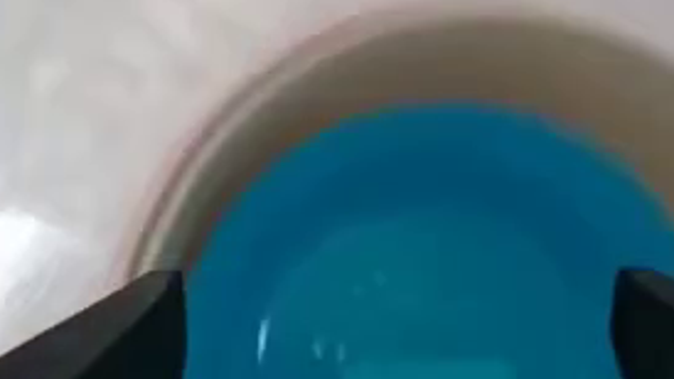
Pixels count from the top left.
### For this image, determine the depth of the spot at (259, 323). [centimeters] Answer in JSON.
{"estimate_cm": 17.4}

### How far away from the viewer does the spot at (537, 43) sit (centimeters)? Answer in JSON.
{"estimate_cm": 19.5}

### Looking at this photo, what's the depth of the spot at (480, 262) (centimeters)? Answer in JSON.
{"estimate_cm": 18.9}

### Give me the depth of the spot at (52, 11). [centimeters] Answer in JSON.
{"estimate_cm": 26.0}

